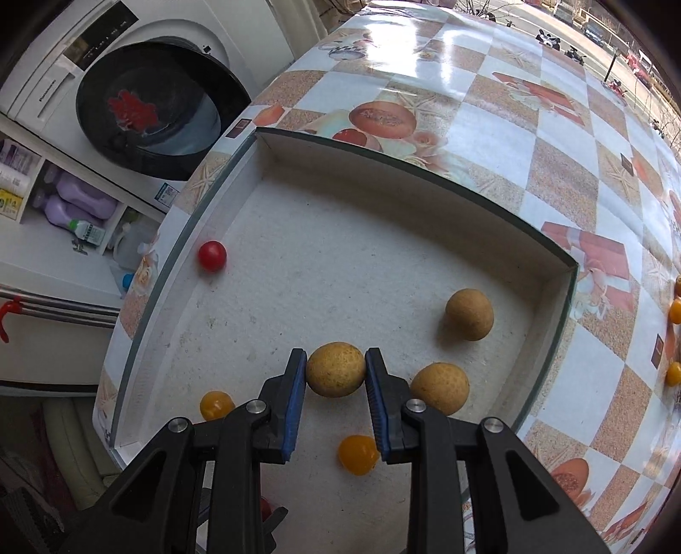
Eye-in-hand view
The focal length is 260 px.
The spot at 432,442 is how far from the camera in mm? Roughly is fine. 60
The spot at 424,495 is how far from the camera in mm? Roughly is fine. 43
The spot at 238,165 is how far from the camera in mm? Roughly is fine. 152
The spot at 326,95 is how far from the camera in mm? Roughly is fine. 185
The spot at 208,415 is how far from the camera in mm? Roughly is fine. 127
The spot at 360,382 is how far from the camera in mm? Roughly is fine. 111
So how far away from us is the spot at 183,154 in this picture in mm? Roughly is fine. 566
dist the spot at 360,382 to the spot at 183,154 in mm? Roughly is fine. 750
